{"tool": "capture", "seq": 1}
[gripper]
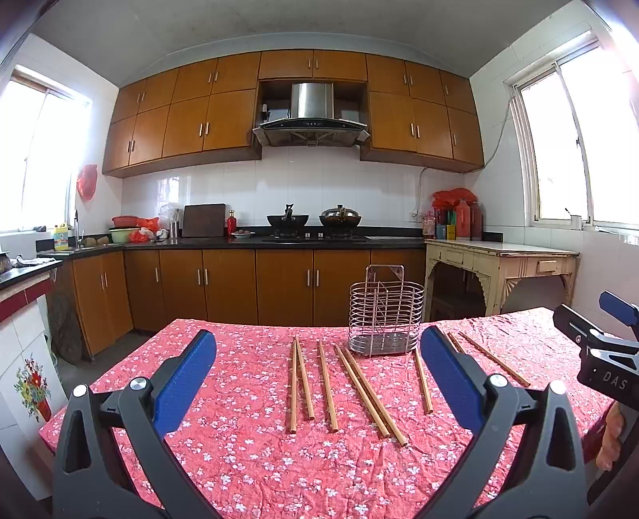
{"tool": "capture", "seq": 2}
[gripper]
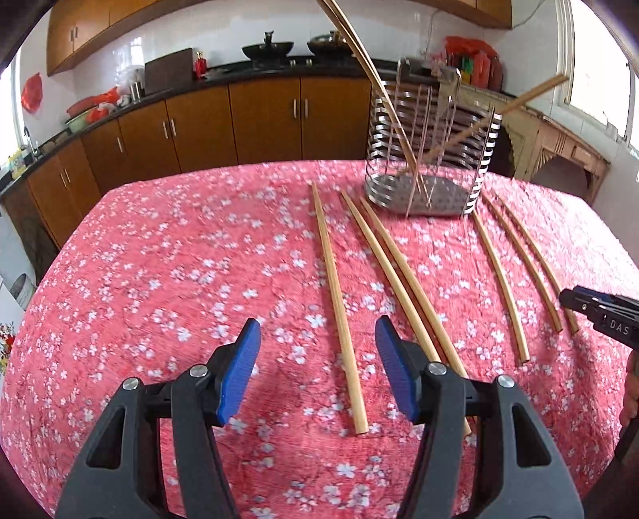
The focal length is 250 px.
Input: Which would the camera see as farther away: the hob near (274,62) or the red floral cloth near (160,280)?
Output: The hob
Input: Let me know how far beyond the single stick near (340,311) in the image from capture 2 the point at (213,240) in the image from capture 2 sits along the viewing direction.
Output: 6 centimeters
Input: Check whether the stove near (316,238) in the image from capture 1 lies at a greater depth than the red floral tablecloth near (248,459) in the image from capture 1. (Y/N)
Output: Y
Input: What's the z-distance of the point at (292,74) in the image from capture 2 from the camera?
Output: 97 centimeters
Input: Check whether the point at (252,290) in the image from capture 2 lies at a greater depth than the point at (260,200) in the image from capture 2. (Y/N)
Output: N
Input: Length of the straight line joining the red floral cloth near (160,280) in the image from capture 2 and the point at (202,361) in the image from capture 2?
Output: 9 centimeters
